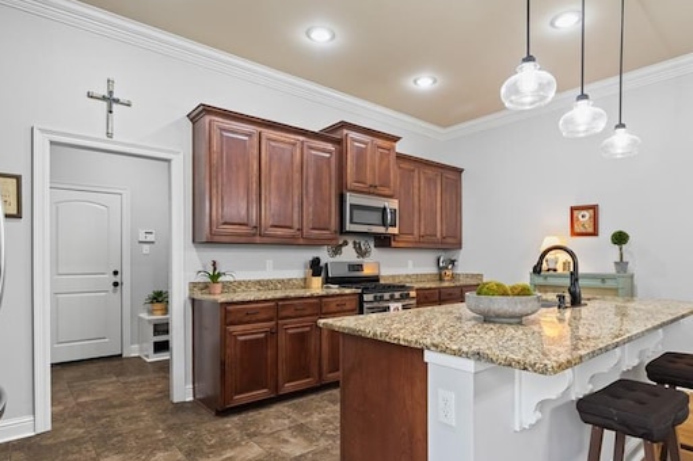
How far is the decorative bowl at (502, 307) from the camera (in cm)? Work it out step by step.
Edges: (464, 302), (541, 306)
Physical span: about 30.0 cm
Apparent span = sqrt((541 - 464)^2 + (306 - 302)^2) = 77 px
Focal length: about 420 px
Depth = focal length * physical span / apparent span = 420 * 30.0 / 77 = 163.6 cm
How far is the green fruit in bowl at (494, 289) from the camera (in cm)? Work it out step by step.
Edges: (475, 290), (509, 290)
Physical span: about 13.7 cm
Apparent span = 509 - 475 = 34 px
Depth = focal length * physical span / apparent span = 420 * 13.7 / 34 = 169.2 cm
